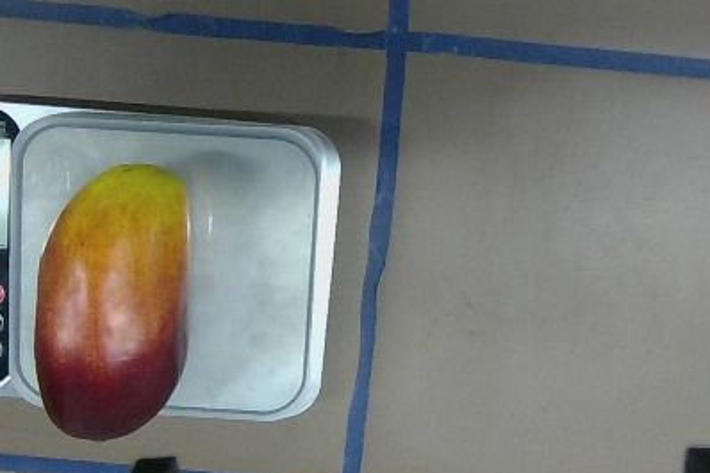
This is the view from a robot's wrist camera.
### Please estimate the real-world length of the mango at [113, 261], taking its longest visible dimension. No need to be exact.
about 11 cm

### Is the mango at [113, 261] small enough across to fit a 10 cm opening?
yep

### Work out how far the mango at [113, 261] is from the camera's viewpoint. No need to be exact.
about 33 cm

